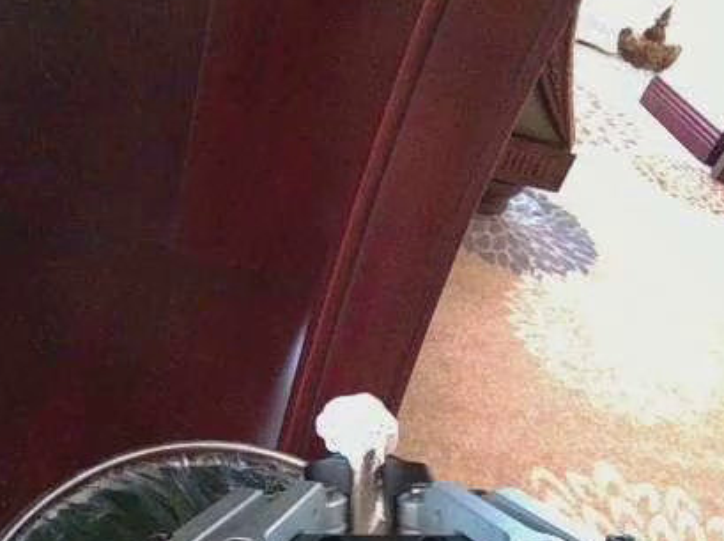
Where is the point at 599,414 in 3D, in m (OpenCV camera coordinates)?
(0.309, 0.189, 0.905)

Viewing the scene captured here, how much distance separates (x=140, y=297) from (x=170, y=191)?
123 mm

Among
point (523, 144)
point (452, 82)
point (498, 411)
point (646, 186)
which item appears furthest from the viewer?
point (646, 186)

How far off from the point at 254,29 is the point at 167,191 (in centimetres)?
20.0

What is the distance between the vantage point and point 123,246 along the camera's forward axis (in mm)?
774

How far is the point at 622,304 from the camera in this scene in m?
1.152

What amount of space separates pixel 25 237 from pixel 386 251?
1.672 feet

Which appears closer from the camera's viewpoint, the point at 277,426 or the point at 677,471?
the point at 277,426

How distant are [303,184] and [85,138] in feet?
0.765

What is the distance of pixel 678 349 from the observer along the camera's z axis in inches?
42.92

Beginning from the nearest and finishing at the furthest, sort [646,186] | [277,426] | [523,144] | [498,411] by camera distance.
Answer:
[277,426] → [498,411] → [523,144] → [646,186]

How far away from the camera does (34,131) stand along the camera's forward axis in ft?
2.329

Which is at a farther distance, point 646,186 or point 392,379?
point 646,186

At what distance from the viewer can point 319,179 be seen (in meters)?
0.766

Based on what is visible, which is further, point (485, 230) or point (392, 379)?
point (485, 230)

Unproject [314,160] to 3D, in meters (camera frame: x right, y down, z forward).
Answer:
(-0.052, -0.119, 0.755)

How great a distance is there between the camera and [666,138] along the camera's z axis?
1.962 m

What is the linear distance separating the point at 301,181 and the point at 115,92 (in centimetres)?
21.1

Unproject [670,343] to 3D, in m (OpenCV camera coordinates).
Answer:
(0.481, 0.116, 1.096)

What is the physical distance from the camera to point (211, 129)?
727 mm

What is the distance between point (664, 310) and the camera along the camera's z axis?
1.177m

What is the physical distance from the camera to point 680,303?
1.217 meters

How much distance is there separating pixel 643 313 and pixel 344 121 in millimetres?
673
